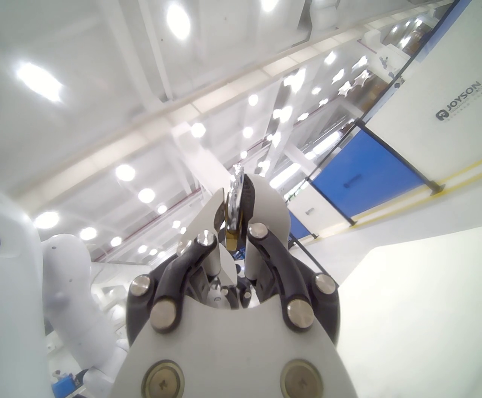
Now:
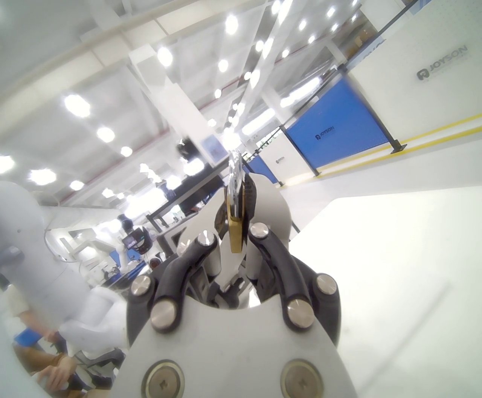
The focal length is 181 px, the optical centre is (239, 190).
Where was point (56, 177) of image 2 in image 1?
[97, 234]
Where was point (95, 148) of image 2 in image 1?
[136, 208]
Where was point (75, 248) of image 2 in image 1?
[105, 306]
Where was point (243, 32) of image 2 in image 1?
[263, 104]
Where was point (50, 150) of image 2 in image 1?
[98, 210]
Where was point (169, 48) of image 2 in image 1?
[202, 122]
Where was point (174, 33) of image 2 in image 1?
[206, 111]
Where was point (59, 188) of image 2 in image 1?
[99, 245]
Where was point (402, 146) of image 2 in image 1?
[441, 186]
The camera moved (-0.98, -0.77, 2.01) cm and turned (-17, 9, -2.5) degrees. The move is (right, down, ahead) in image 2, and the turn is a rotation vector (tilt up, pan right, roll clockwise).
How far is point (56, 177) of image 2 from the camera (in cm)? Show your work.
Match in image 1: (97, 234)
Lens distortion: too large to triangulate
Depth ≈ 405.0 cm
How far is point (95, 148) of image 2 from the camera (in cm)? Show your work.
Match in image 1: (136, 208)
Lens distortion: too large to triangulate
Depth ≈ 416.1 cm
